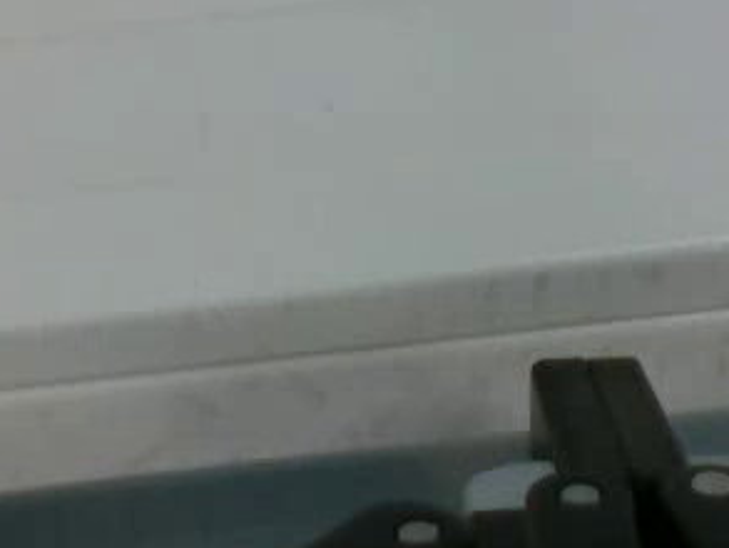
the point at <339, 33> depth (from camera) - 22 cm.
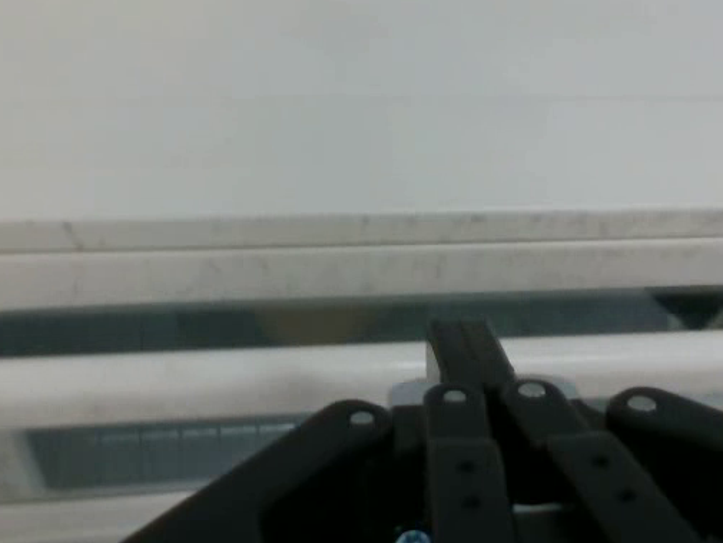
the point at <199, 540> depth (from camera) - 11 cm.
